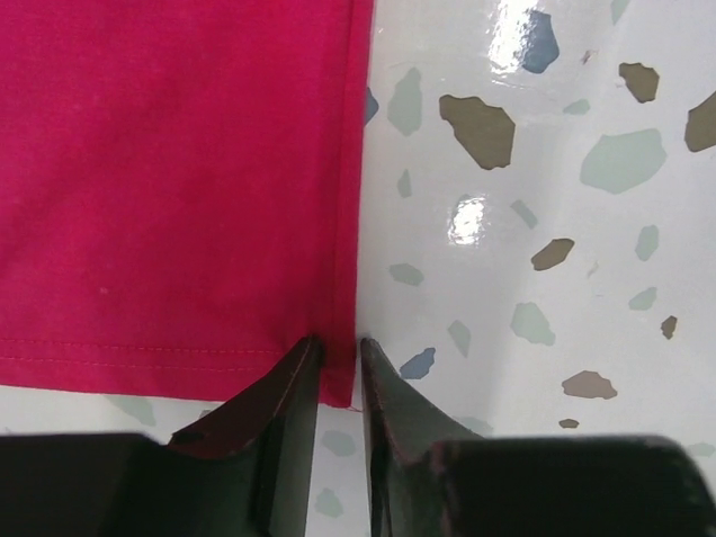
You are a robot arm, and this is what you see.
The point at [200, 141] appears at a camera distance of 13 cm.
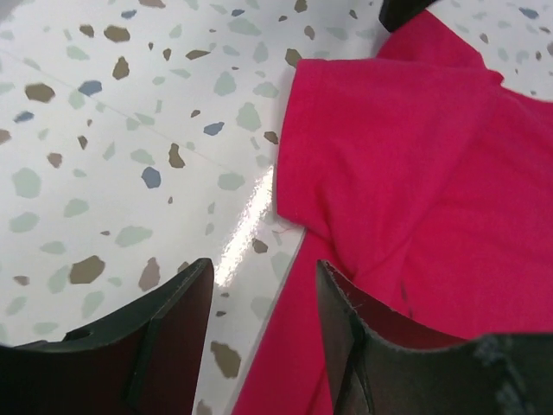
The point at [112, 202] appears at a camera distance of 22 cm.
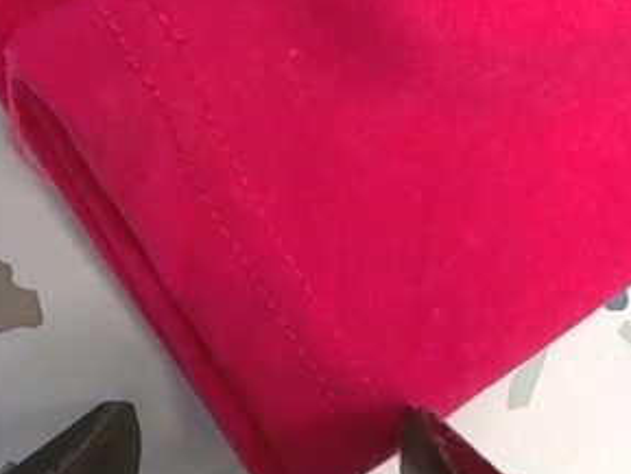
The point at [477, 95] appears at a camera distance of 14 cm.
